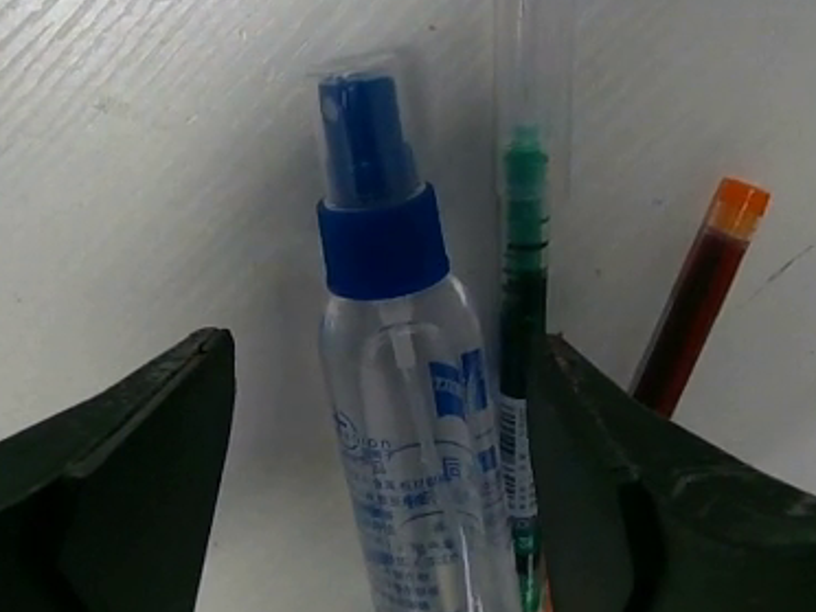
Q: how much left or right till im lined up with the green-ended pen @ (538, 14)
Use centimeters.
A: It comes to 3.0 centimeters right.
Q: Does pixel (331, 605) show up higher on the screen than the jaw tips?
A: No.
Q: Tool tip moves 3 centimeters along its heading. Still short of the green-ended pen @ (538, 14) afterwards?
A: yes
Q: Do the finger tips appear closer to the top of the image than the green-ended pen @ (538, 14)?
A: No.
